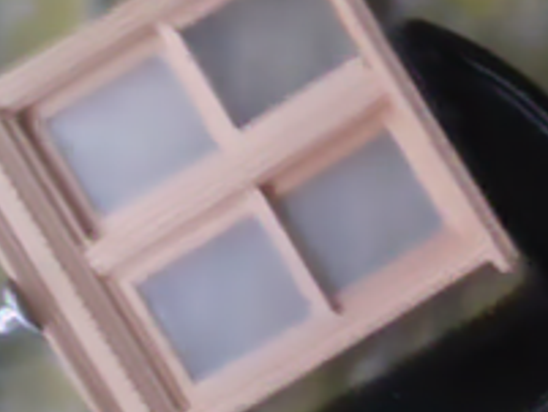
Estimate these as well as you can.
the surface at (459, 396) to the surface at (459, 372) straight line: 0.8 centimetres
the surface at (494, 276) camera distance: 41.3 centimetres
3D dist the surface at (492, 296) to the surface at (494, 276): 0.7 centimetres
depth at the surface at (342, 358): 42.3 centimetres
